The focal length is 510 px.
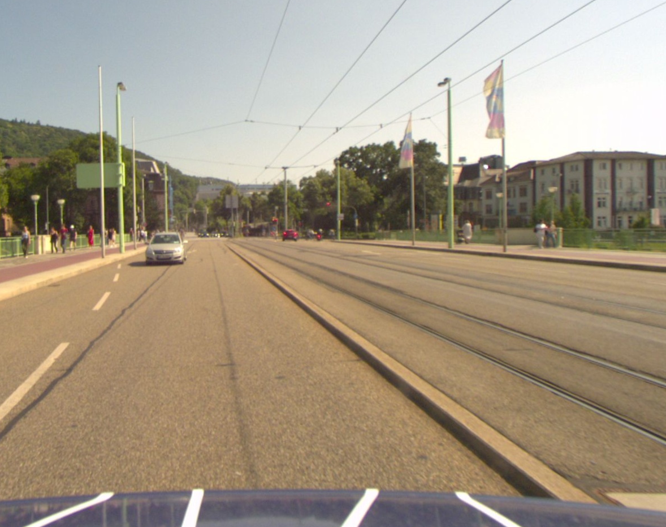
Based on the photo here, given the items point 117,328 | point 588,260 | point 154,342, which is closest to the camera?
point 154,342

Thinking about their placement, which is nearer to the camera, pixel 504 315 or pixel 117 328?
pixel 117 328

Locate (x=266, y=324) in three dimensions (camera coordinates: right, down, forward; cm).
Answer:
(-121, 104, 882)

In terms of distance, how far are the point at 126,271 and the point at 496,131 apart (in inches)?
793

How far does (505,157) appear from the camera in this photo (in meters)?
29.4

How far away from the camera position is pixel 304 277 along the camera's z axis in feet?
53.3

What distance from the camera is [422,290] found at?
13202 millimetres

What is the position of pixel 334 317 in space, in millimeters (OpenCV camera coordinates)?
(-94, 914, 9191)

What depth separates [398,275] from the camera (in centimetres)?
1728

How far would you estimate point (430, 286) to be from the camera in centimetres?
1394

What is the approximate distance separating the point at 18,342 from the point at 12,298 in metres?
4.89

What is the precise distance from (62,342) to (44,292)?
22.9 ft

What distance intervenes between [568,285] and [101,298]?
1239cm

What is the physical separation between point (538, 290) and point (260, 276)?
7842 millimetres

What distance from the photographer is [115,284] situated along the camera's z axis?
14.9 m

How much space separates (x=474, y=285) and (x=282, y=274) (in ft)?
18.7

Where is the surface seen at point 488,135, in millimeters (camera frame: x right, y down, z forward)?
(7296, -6517, 28582)

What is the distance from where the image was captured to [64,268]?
61.5 feet

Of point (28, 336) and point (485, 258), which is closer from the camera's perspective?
point (28, 336)

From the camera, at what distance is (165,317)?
365 inches

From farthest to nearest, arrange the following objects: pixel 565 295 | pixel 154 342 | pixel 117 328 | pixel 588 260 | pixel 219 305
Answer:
pixel 588 260
pixel 565 295
pixel 219 305
pixel 117 328
pixel 154 342

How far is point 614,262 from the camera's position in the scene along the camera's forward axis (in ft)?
76.6

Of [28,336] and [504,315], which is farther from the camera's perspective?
[504,315]
